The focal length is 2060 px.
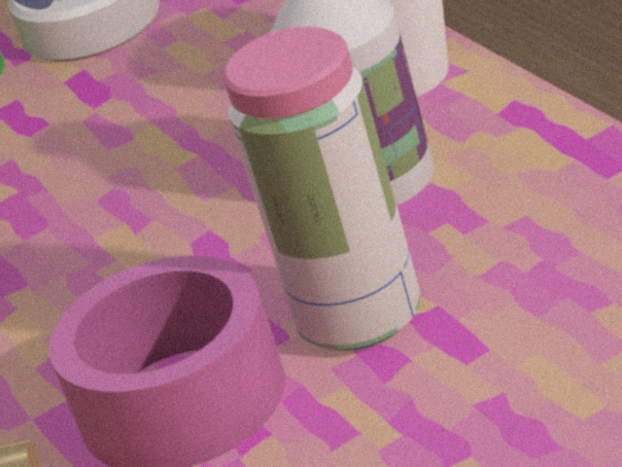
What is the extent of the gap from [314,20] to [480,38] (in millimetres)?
1854

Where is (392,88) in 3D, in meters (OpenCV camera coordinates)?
(0.041, -0.073, 1.032)

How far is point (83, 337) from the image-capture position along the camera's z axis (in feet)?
3.148

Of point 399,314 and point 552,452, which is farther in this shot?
point 399,314

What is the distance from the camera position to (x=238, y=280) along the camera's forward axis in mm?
953

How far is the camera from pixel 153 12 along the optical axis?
130.0 centimetres

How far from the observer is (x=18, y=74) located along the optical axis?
4.236ft

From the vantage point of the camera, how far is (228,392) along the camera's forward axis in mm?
917

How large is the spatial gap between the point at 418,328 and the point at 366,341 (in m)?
0.028

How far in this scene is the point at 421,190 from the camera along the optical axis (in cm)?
106.7

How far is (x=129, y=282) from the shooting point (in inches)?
38.36

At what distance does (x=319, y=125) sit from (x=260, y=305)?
0.094m

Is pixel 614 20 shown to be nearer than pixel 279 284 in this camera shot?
No

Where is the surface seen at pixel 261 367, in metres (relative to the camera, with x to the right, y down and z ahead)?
(-0.022, 0.060, 0.933)

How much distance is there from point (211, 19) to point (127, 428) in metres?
0.430

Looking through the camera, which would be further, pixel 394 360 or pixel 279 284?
pixel 279 284

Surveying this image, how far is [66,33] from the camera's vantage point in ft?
4.174
